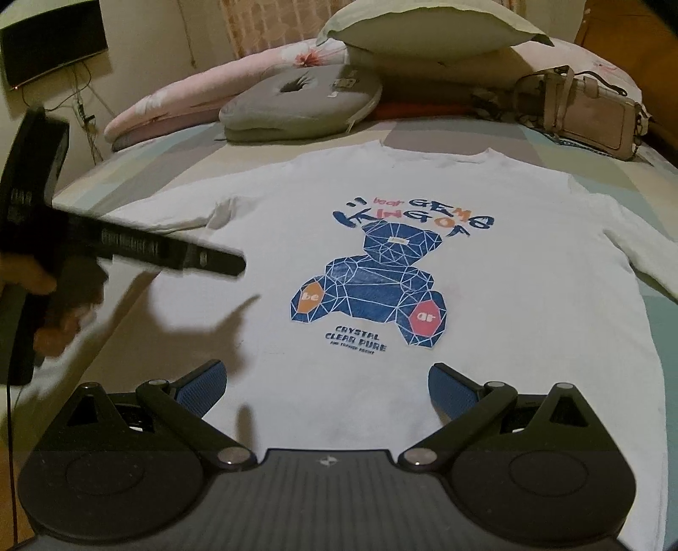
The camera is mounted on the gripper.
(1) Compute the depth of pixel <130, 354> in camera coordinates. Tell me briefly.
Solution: Looks like 8.3 in.
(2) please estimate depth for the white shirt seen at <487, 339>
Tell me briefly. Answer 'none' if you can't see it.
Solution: Roughly 6.8 in.
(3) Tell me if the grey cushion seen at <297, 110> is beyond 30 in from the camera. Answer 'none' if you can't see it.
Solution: No
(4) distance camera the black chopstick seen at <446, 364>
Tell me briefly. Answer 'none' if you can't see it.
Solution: none
